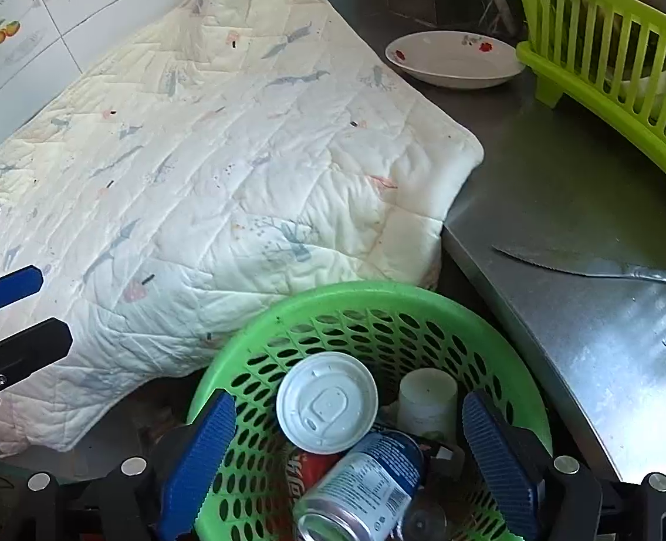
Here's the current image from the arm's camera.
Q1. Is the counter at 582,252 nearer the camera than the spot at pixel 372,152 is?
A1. yes

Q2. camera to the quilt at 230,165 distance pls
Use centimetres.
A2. 35.6

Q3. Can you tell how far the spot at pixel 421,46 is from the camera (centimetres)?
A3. 44.1

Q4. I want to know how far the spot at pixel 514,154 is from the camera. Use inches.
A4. 12.0

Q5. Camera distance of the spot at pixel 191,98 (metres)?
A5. 0.504

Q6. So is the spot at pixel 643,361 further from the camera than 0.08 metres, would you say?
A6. yes

